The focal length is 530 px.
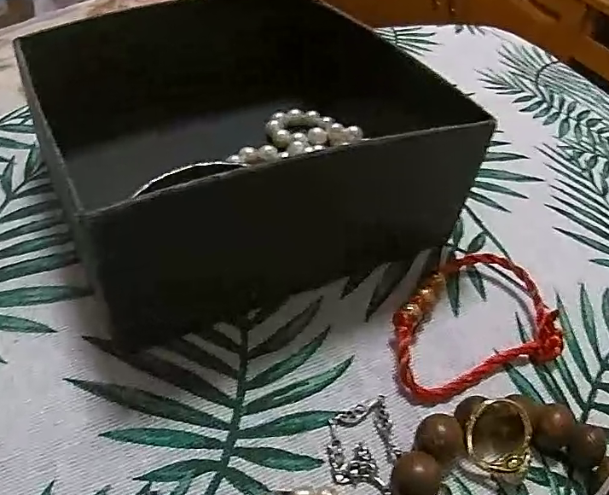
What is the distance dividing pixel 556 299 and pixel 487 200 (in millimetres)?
55

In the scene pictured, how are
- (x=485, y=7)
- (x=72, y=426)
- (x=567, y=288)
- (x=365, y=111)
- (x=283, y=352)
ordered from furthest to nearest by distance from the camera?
1. (x=485, y=7)
2. (x=365, y=111)
3. (x=567, y=288)
4. (x=283, y=352)
5. (x=72, y=426)

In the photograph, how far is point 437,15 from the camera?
1387 mm

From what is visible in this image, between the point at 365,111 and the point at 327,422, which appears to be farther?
the point at 365,111

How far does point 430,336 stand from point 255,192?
77 millimetres

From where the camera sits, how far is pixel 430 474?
0.120m

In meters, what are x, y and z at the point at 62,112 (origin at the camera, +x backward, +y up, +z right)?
(-0.198, 0.061, -0.096)

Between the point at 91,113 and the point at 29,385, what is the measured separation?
0.123 meters

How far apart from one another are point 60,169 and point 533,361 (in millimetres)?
156

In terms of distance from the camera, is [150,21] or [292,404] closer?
[292,404]

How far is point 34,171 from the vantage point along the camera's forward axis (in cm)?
20.4

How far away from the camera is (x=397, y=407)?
5.71 inches

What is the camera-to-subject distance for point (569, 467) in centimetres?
13.8

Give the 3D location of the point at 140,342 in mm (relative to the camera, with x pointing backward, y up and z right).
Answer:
(-143, -26, -47)

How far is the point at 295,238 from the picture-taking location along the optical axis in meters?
0.147

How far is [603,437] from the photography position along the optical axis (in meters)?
0.135

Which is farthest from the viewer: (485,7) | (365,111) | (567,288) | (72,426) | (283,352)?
(485,7)

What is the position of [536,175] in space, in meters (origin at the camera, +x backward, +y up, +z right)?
(-0.247, 0.042, 0.117)

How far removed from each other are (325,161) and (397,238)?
53mm

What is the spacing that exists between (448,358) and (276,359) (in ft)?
0.180

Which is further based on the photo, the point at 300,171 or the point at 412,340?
the point at 412,340

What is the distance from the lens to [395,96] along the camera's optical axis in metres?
0.195

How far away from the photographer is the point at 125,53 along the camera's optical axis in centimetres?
20.1
